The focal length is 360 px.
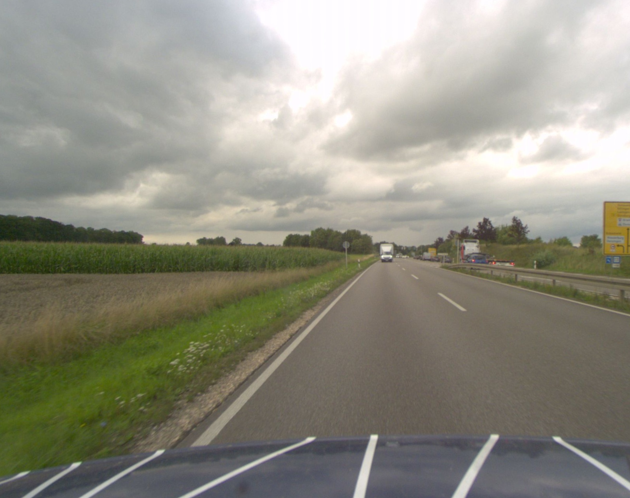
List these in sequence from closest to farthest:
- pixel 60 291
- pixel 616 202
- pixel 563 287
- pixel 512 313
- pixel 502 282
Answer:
pixel 512 313, pixel 563 287, pixel 60 291, pixel 502 282, pixel 616 202

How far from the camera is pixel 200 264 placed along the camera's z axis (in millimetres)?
27428

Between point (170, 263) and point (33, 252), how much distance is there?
982cm

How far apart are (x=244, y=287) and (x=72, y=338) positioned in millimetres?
7354

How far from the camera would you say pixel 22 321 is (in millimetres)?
8848

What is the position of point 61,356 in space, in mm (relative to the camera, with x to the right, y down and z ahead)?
(-4137, 1821, 6791)

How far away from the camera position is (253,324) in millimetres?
8663

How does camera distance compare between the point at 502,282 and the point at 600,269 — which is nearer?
the point at 502,282

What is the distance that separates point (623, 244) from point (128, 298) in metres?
32.5

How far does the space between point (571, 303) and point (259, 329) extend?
9.29 meters

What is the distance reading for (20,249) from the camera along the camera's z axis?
29.7 meters

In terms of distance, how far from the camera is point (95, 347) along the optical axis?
7468 millimetres

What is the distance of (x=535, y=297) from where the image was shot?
11.6 meters

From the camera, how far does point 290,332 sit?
7.95 meters

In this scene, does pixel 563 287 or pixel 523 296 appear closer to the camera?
pixel 523 296

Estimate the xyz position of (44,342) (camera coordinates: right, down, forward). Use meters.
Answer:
(-4.27, 1.53, 6.60)

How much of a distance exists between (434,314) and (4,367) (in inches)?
320

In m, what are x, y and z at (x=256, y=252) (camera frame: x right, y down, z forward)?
(-4.46, 0.34, 30.47)

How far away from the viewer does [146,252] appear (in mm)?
28888

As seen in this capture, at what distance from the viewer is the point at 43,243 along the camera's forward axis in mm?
34870

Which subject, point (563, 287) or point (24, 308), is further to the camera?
point (563, 287)

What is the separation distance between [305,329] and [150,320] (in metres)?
3.67

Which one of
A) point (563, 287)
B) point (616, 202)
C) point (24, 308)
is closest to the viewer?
point (24, 308)
